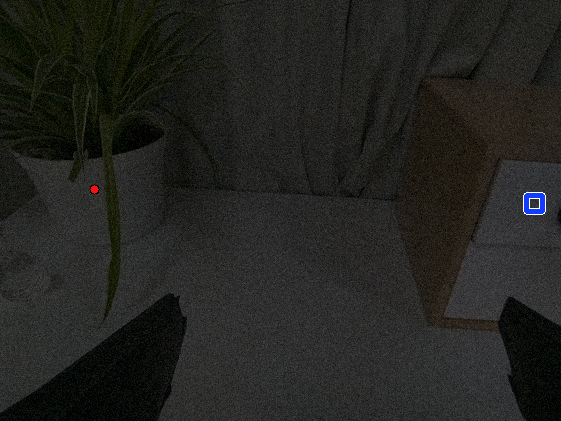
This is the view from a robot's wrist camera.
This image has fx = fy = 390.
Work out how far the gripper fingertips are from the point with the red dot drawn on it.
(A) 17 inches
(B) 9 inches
A
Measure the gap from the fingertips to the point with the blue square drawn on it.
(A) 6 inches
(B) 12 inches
B
